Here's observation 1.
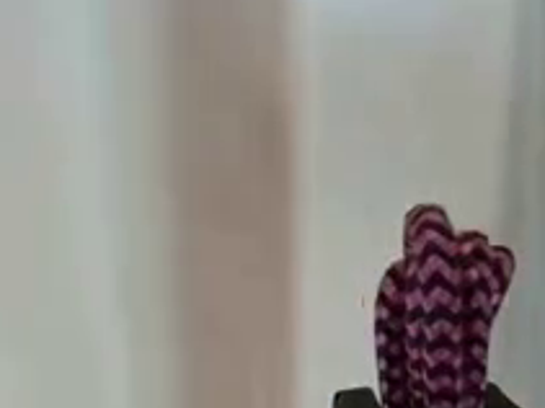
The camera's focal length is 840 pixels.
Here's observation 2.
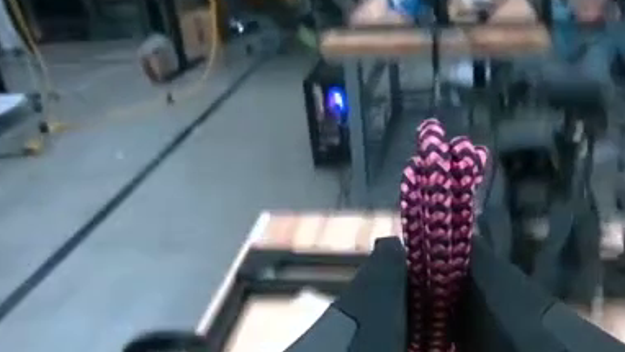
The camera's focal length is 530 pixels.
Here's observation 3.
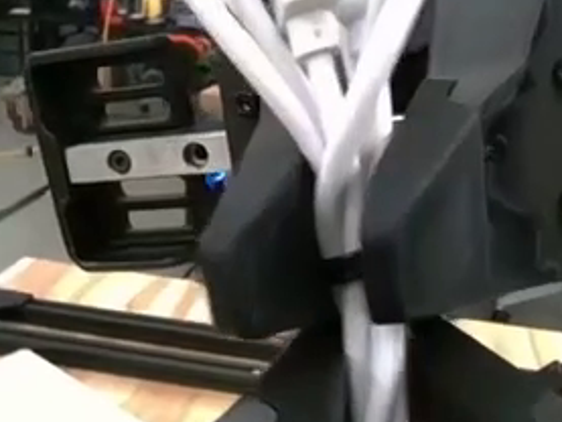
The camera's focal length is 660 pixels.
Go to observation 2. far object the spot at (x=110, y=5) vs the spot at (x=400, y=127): The spot at (x=110, y=5).
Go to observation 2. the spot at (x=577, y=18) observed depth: 217.4 cm.
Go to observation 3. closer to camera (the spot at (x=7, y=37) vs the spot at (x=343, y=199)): The spot at (x=343, y=199).
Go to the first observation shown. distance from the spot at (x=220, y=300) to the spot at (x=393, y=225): 4.7 cm.
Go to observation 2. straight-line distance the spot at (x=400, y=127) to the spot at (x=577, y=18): 99.1 cm.
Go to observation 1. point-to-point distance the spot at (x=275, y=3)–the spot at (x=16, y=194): 8.0 cm.
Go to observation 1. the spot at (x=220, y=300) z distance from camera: 20.2 cm.
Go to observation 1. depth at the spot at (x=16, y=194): 20.9 cm.
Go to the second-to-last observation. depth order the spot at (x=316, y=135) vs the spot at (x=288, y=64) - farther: The spot at (x=288, y=64).
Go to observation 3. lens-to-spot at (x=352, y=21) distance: 9.6 cm.
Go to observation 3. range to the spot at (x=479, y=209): 9.2 cm.
